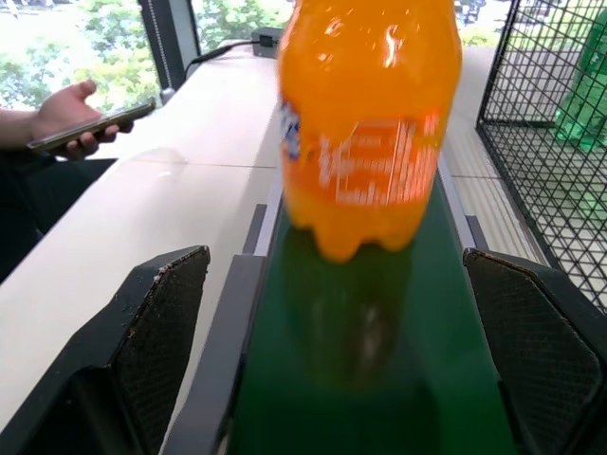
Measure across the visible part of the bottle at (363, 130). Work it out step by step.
Real size ≈ 6.1 cm
Opposite edges: (283, 130), (444, 130)
Size in pixels = 444 − 283 = 161 px
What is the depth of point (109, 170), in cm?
35.4
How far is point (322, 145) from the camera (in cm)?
13.8
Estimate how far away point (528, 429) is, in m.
0.07
